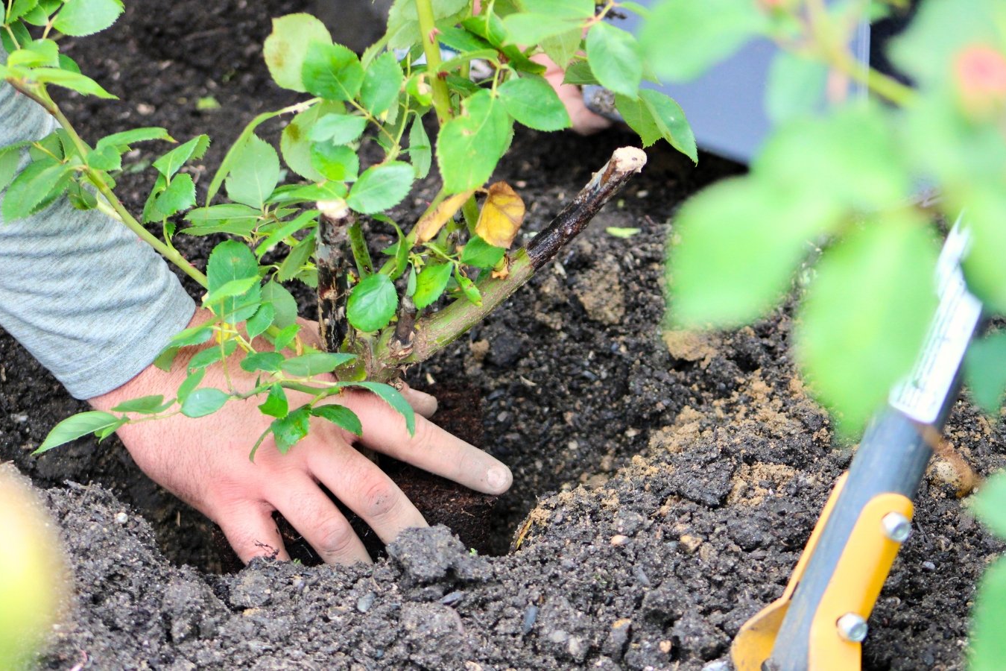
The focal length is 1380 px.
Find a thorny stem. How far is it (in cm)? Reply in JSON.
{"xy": [514, 278], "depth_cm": 55.7}
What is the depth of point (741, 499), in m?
0.570
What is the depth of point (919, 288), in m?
0.313
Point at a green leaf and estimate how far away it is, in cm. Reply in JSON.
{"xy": [867, 315], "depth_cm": 31.1}
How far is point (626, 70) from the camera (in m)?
0.417
